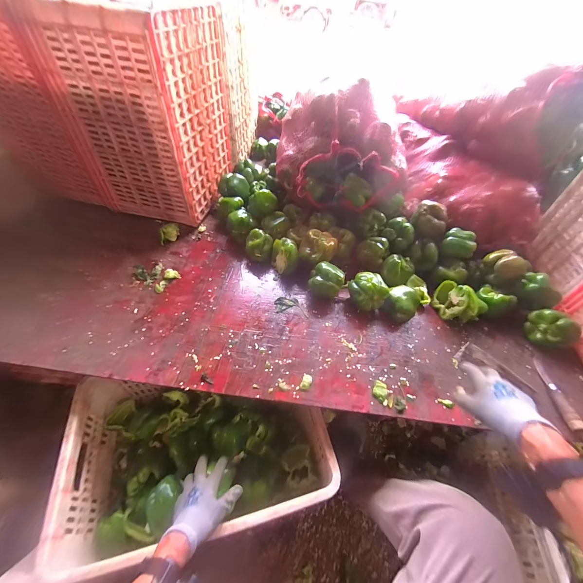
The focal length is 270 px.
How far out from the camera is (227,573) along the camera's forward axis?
0.650 meters

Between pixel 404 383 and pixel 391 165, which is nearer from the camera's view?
pixel 404 383

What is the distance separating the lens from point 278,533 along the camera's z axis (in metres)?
0.697

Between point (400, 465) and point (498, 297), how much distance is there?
0.539 m

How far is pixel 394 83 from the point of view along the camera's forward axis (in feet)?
4.433

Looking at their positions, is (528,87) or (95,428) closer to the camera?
(95,428)

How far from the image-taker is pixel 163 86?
0.613 metres

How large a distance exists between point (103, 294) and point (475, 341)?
0.944 m

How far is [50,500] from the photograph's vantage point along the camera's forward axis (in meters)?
0.485

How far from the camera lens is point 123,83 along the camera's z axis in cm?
64.0

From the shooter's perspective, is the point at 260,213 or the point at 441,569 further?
the point at 260,213

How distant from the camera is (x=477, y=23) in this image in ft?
4.623

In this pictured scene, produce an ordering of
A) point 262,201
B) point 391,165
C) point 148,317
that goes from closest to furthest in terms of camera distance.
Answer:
point 148,317 < point 391,165 < point 262,201

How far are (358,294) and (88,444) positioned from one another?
70.7 cm

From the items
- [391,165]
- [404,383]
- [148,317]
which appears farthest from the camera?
[391,165]

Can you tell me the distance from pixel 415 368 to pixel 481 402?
18.7 centimetres

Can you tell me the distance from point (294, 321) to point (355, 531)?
1.890ft

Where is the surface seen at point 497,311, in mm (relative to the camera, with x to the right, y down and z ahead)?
(520, 51, 692)

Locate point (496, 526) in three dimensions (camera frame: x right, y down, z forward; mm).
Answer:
(304, 349, 405)

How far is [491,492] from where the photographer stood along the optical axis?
63.7 centimetres

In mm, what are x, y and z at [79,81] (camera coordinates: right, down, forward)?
(-510, -504, 658)

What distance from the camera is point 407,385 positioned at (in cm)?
59.3

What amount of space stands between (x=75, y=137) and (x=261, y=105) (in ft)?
2.863
